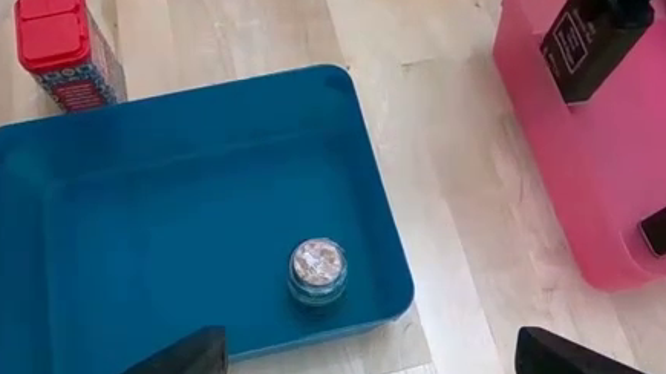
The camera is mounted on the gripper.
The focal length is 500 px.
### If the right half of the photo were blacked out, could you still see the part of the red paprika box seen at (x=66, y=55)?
yes

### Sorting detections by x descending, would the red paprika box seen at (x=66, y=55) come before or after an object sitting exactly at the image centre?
after

